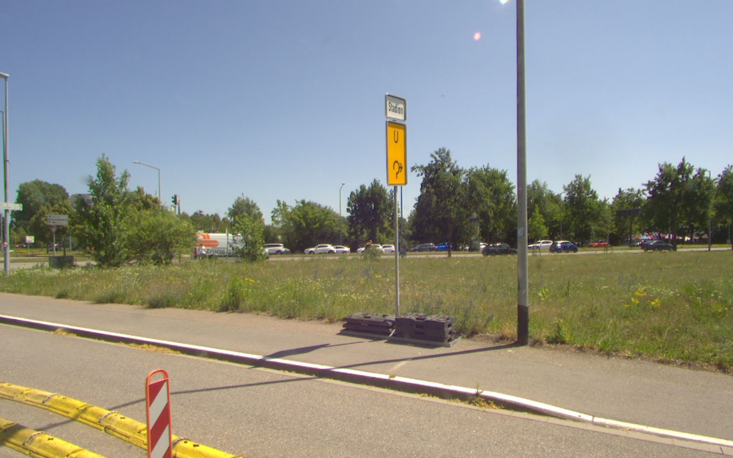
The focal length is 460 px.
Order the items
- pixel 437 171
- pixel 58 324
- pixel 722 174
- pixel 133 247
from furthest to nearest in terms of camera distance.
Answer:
pixel 722 174, pixel 437 171, pixel 133 247, pixel 58 324

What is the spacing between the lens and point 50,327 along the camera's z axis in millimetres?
8869

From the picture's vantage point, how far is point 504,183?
7539 cm

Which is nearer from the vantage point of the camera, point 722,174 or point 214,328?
point 214,328

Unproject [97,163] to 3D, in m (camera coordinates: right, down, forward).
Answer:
(-14.03, -3.26, 24.07)

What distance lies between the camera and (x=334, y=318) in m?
8.22

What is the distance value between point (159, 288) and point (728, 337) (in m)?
10.9

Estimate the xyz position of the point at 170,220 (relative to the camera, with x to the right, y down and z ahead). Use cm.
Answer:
(-1170, -45, 2754)

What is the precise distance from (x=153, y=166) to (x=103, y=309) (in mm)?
44773

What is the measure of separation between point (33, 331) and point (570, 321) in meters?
9.78

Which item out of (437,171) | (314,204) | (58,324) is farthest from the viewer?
(314,204)

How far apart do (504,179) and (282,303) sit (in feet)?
232

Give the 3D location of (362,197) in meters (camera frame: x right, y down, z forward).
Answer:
(-0.65, -4.51, 69.36)

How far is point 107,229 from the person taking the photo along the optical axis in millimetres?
24347

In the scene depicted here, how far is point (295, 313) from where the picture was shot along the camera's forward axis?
29.1ft

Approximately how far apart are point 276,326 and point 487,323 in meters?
3.59

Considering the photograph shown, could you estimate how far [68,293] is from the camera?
13106mm

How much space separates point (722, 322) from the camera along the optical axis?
7538mm

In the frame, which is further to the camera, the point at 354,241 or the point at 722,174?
the point at 354,241

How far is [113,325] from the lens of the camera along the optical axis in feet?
28.1

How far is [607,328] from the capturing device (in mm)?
6706

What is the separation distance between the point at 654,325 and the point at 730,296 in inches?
136
